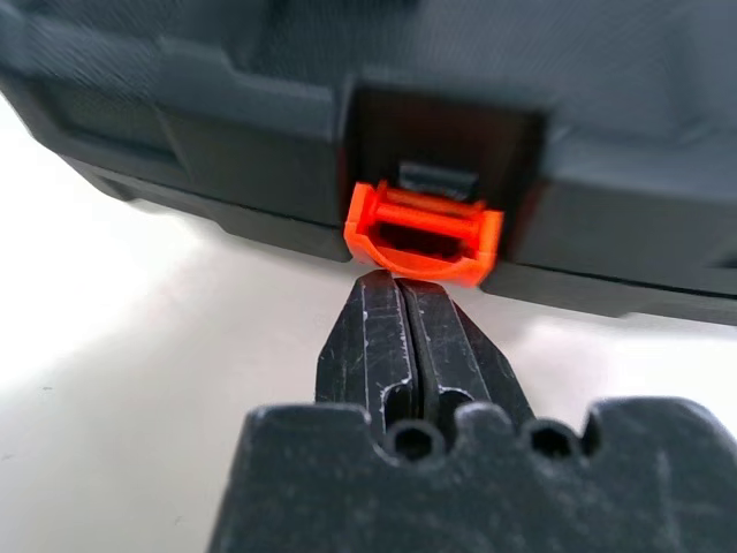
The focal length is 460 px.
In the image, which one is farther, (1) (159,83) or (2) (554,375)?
(2) (554,375)

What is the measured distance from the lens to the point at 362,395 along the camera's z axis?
0.061 meters

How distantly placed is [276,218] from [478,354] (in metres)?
0.050

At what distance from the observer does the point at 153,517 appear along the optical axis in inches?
3.87

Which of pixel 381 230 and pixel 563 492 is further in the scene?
pixel 381 230

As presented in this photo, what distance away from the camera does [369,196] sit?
0.246 feet

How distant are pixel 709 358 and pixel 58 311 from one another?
163 mm

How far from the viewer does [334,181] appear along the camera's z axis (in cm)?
7.6

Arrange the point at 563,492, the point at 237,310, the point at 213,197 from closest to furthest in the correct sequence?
the point at 563,492
the point at 213,197
the point at 237,310

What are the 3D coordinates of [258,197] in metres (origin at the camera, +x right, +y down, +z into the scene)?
(-0.021, -0.015, 0.090)

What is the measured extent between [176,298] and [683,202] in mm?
110

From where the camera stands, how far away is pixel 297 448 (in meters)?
0.051

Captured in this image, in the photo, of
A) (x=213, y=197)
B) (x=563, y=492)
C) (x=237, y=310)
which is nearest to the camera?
(x=563, y=492)

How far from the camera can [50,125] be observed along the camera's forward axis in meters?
0.087

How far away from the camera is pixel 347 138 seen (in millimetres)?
71

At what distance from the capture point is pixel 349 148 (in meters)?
0.073

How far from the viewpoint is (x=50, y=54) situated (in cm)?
7.5

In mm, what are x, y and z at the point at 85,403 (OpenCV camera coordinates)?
(-68, 32, 110)

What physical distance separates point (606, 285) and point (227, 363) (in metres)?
0.085

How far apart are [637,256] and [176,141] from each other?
8.0cm

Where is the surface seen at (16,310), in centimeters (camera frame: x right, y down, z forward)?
(-9.3, 1.0, 12.1)

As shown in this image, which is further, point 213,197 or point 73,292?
point 73,292

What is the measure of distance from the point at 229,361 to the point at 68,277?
54mm
